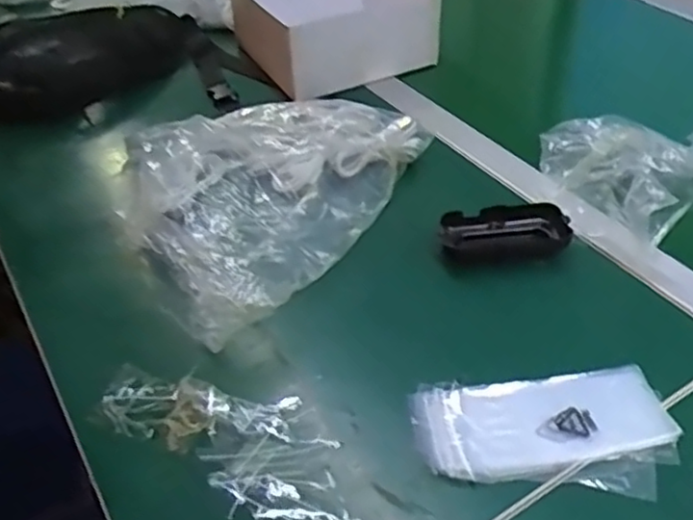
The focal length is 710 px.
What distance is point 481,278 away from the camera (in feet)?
2.08

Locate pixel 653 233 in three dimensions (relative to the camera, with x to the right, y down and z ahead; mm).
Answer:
(258, -22, 598)

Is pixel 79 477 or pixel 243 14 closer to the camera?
pixel 243 14

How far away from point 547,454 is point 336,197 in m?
0.31

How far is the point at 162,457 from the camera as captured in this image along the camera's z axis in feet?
1.61

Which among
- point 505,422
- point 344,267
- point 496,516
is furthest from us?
point 344,267

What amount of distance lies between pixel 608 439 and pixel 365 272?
23.9cm

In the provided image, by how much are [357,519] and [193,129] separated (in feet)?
1.16

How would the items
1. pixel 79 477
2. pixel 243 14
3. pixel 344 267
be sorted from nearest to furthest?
1. pixel 344 267
2. pixel 243 14
3. pixel 79 477

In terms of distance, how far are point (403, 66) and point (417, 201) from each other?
276 millimetres

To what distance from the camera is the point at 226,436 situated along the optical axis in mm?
483

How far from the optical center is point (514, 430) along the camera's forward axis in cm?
49.4

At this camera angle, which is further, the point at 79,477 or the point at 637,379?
the point at 79,477

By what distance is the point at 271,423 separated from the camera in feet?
1.64

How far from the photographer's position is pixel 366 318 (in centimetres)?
63.5

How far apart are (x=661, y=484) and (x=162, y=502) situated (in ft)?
1.05

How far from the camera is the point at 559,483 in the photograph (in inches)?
18.13

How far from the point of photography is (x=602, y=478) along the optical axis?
457 mm

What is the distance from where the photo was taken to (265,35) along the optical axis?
34.95 inches

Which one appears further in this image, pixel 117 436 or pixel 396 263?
pixel 396 263

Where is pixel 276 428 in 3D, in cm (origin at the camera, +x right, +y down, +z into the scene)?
(-4.9, 11.8, 49.8)

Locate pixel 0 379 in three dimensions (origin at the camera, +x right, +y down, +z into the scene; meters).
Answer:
(-0.688, 0.238, 1.411)

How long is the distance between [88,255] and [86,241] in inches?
1.56
